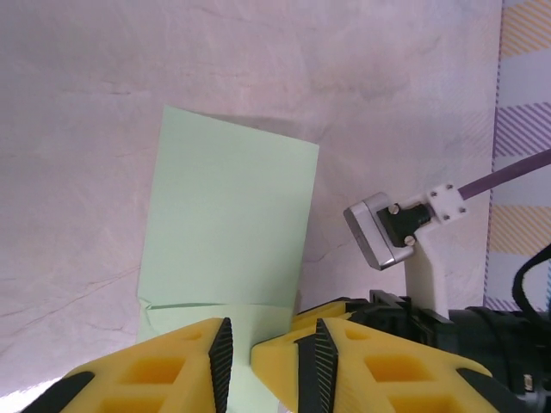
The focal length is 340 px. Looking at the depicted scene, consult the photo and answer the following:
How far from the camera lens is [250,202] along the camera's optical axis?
8.07 inches

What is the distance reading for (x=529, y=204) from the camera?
57.6 cm

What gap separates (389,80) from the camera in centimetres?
31.0

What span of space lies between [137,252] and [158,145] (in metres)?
0.05

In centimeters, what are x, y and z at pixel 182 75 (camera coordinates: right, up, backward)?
(-4.4, 6.7, -16.9)

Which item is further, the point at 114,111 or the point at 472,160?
the point at 472,160

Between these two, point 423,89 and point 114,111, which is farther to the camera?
point 423,89

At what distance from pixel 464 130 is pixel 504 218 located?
0.25 metres

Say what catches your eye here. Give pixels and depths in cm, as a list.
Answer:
- worktop (77,95): 13.8 cm

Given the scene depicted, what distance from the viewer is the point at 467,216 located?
485 millimetres

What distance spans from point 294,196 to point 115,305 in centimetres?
12.8

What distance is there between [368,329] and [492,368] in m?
0.13

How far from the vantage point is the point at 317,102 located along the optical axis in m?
0.24

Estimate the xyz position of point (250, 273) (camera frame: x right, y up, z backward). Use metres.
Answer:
(-0.013, -0.040, -0.209)

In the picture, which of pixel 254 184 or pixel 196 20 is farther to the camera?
pixel 254 184

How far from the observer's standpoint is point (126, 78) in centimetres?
15.1

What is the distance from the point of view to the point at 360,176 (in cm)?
28.6

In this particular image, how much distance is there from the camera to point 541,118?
1.834ft
